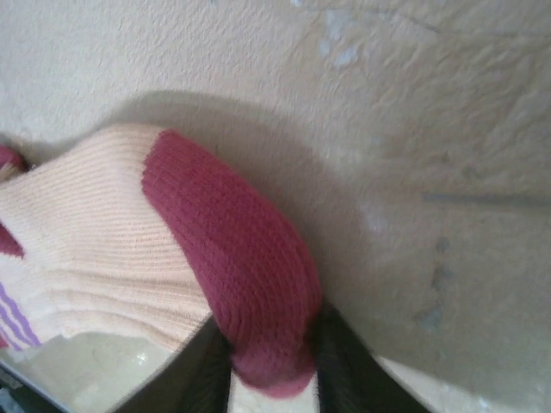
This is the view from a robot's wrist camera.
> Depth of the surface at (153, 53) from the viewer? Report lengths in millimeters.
90mm from the camera.
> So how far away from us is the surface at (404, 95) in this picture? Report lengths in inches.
Close to 2.5in.
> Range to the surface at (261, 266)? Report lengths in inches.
2.9in or so.
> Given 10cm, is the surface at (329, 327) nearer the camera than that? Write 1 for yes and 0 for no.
1
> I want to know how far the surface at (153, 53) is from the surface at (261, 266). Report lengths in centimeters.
Estimated: 6.3cm.
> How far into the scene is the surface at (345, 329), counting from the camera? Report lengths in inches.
It's about 2.9in away.
